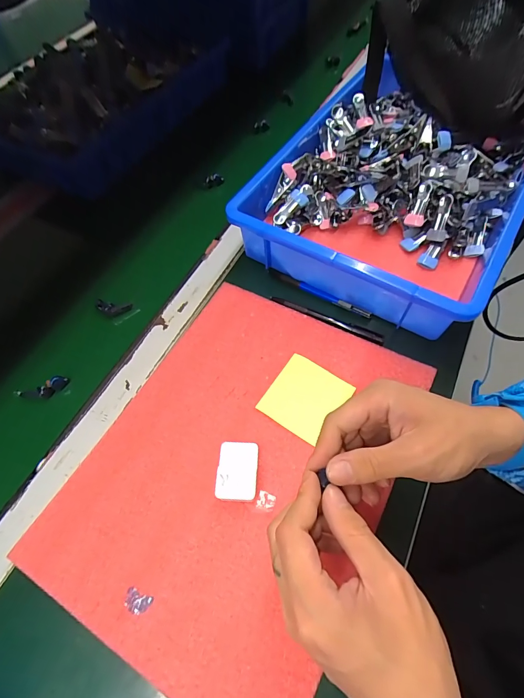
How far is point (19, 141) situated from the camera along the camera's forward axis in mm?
503

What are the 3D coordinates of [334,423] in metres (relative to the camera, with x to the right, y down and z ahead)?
(0.052, 0.054, 0.249)

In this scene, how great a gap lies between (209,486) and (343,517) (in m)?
0.15

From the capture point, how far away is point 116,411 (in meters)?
0.37

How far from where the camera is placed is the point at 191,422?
13.92 inches

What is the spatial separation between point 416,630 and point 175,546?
19.8cm

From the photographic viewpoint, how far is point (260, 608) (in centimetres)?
27.6

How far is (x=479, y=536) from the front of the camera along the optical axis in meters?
0.38

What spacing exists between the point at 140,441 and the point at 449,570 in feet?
1.14

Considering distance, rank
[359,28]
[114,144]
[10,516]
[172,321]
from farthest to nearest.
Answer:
[359,28], [114,144], [172,321], [10,516]

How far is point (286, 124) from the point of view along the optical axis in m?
0.85

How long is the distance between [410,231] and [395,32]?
12.01 inches

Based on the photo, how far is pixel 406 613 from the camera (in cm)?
18.0

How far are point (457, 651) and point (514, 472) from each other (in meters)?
0.17

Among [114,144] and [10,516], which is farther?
[114,144]

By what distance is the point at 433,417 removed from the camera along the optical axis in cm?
23.3

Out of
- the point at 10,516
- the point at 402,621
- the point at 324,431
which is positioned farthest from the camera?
the point at 10,516

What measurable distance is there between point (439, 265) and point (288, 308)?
0.19 m

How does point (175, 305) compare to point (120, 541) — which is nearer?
point (120, 541)

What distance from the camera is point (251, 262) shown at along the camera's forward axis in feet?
1.52

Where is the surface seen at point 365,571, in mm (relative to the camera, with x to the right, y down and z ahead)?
(59, 127, 197)

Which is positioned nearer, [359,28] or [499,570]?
[499,570]

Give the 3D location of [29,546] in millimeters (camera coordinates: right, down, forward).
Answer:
(-203, 172, 302)
